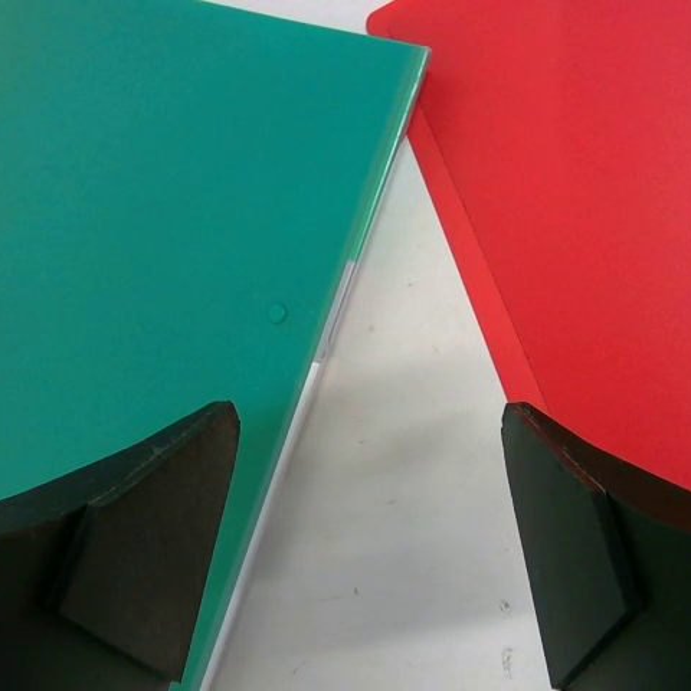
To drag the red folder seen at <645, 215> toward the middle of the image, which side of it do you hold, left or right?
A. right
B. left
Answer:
B
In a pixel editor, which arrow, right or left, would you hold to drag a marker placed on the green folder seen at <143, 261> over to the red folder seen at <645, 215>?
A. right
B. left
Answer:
A
